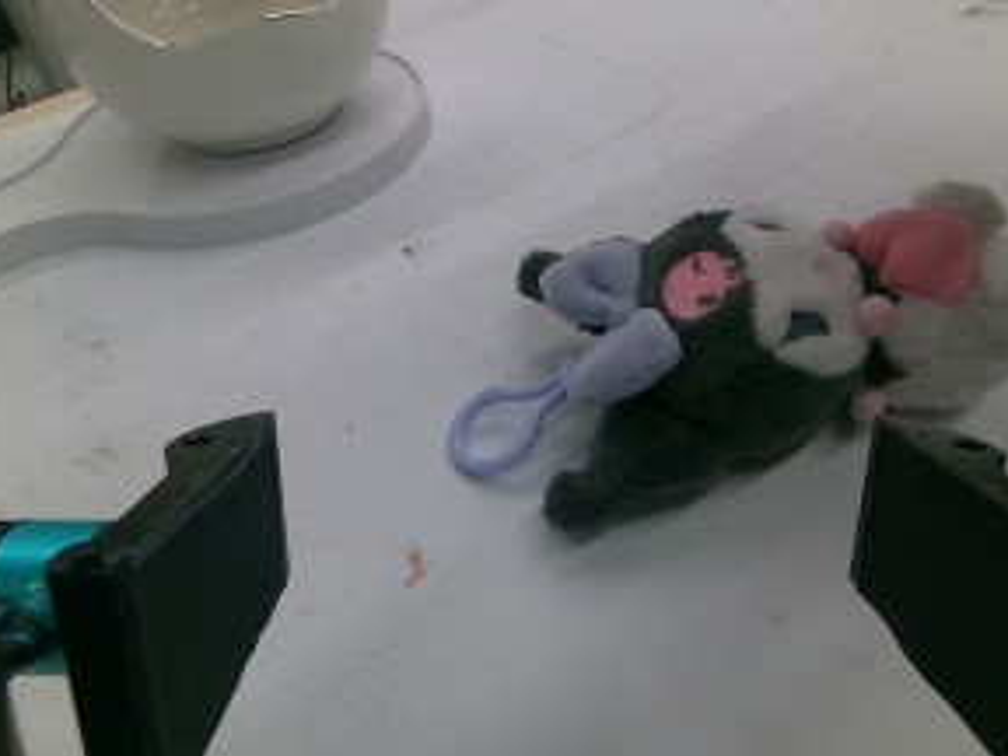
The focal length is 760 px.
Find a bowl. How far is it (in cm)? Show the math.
Location: (232, 75)
Opposite edges: (78, 77), (358, 77)
Span in the image = 358 − 78 = 280 px
Physical span ≈ 10.6 cm
Depth = focal length × physical span / span in the image = 760 × 10.6 / 280 = 28.8 cm
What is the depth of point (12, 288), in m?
0.293
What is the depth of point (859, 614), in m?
0.173
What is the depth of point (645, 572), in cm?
18.5
